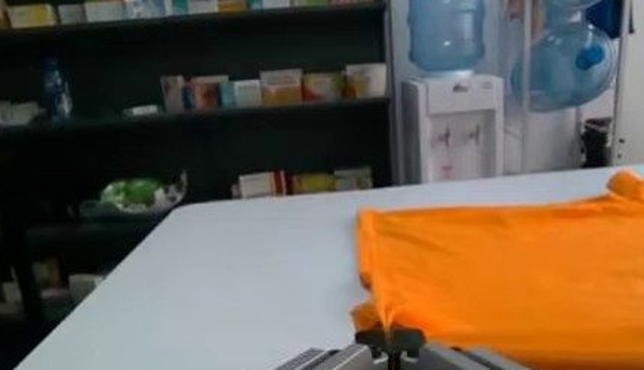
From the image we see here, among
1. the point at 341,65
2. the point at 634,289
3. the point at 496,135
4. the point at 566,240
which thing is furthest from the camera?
the point at 341,65

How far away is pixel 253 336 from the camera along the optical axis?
381mm

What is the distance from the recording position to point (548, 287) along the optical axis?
0.393m

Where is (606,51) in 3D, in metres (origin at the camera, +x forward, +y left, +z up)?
(1.562, -0.944, 0.445)

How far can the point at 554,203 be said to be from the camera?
0.601m

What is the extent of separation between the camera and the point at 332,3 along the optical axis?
5.735ft

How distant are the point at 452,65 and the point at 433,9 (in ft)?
0.639

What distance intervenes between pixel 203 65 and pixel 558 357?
1.847 meters

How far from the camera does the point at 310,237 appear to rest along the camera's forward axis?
58.0 cm

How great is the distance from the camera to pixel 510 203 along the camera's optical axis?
2.035 feet

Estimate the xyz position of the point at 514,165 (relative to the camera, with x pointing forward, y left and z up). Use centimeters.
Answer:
(200.4, -81.6, 8.4)

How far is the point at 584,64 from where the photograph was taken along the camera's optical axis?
4.937ft

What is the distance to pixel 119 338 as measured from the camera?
0.404m

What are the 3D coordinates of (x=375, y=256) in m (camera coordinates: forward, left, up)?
(0.485, -0.054, -0.073)

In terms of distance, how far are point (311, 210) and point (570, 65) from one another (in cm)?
127.8

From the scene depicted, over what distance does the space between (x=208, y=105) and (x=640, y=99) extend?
1.794 metres

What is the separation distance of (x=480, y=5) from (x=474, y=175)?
574mm

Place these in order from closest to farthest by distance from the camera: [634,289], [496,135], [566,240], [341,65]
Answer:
[634,289] < [566,240] < [496,135] < [341,65]

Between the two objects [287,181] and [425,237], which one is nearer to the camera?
[425,237]

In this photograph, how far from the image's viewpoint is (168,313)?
437 millimetres

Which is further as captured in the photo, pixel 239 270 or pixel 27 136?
pixel 27 136

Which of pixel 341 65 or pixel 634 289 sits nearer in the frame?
pixel 634 289

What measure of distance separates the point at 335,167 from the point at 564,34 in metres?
0.975
